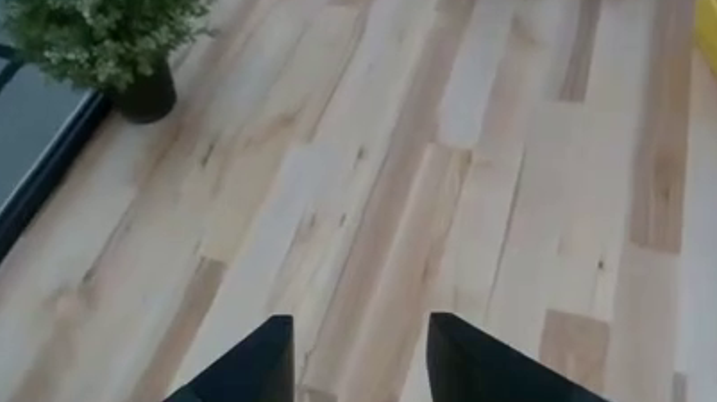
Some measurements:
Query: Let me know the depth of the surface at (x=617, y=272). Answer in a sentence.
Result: Measured from the camera, the surface at (x=617, y=272) is 46.9 centimeters away.
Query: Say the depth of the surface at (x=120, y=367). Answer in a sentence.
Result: Looking through the camera, the surface at (x=120, y=367) is about 45.5 centimeters away.
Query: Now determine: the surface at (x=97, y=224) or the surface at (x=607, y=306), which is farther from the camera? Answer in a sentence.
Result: In terms of distance to the camera, between the surface at (x=97, y=224) and the surface at (x=607, y=306) the larger belongs to the surface at (x=97, y=224).
